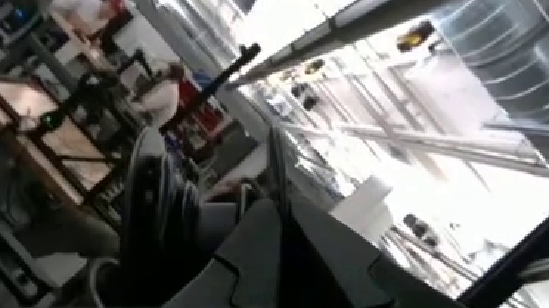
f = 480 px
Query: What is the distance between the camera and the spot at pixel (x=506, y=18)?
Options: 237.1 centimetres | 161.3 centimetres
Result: 237.1 centimetres
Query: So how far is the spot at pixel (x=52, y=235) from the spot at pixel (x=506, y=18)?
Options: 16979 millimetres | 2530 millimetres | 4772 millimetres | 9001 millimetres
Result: 2530 millimetres
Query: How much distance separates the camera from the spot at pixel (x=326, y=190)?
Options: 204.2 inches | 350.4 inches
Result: 204.2 inches
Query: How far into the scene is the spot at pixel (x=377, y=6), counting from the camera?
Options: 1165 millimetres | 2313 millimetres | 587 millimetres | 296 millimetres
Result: 2313 millimetres
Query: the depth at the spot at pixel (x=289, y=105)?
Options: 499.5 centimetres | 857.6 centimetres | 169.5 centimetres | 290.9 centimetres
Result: 499.5 centimetres
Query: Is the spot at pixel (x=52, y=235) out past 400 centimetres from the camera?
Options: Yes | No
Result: No
